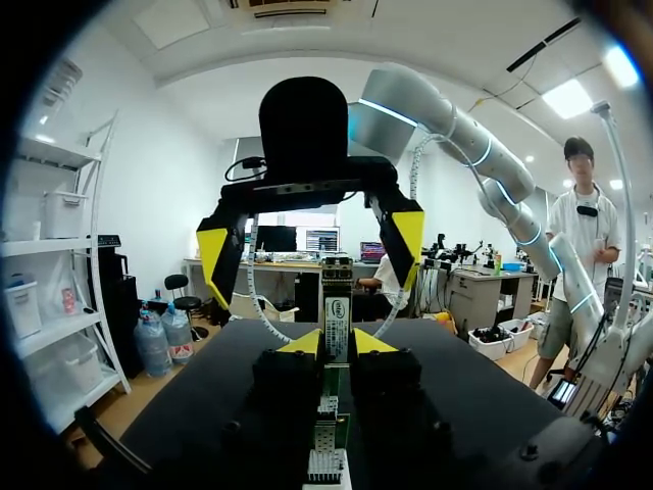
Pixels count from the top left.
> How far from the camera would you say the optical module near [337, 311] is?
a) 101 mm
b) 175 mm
a
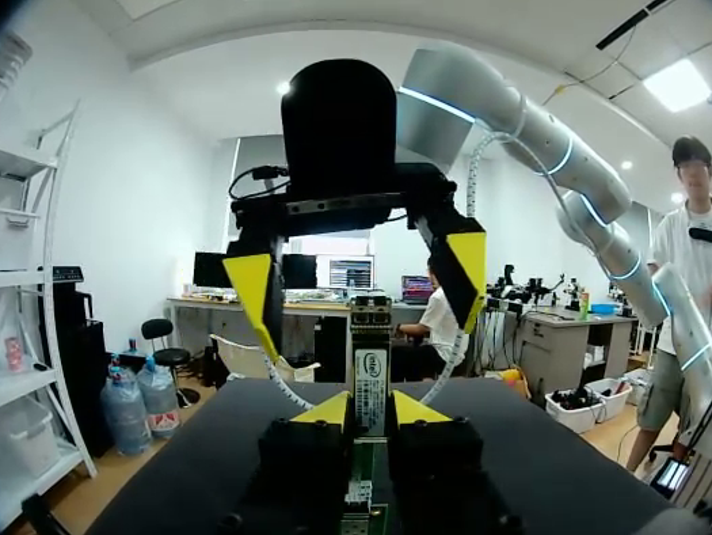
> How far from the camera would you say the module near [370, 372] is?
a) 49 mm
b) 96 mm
b
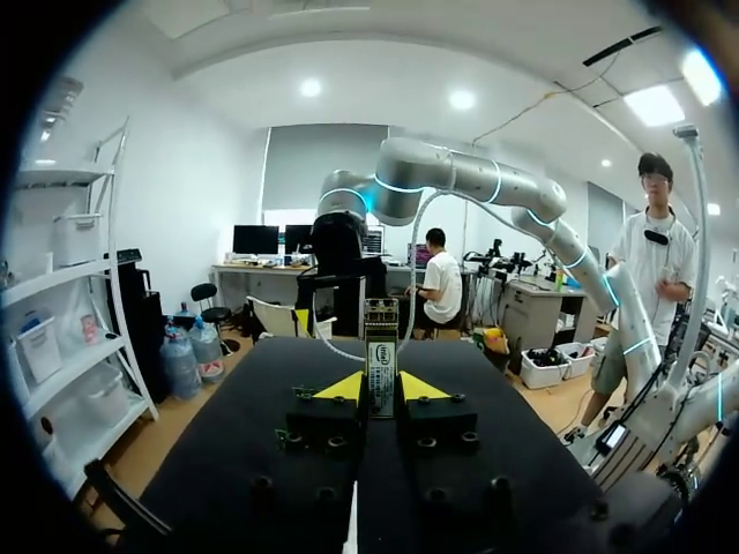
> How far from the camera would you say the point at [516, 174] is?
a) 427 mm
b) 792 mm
a
